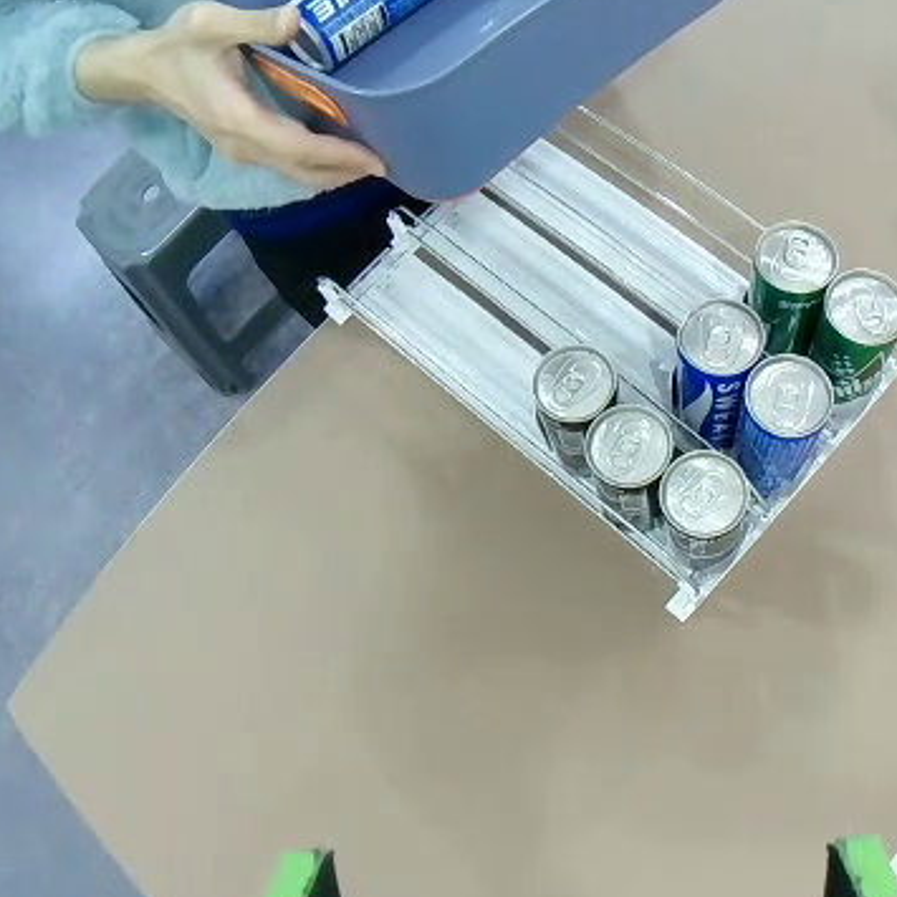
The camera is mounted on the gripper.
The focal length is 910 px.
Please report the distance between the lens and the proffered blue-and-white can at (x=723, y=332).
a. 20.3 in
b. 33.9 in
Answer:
a. 20.3 in
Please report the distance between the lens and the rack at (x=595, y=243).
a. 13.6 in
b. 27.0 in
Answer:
b. 27.0 in
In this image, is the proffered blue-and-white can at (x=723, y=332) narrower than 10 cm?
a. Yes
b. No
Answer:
a. Yes
